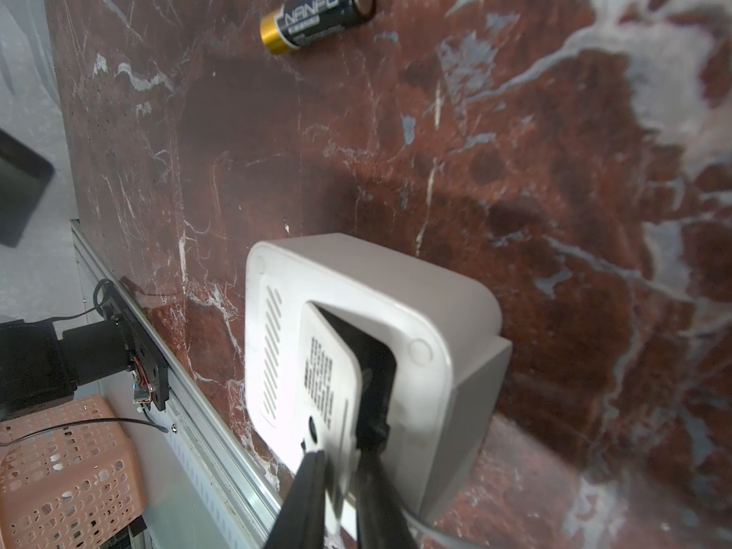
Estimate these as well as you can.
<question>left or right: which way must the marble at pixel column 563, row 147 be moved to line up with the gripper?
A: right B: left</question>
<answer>B</answer>
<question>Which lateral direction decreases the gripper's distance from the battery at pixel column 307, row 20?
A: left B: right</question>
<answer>A</answer>
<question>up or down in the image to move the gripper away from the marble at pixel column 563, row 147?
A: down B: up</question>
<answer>A</answer>
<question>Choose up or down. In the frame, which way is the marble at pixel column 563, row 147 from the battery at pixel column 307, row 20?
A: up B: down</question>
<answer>B</answer>
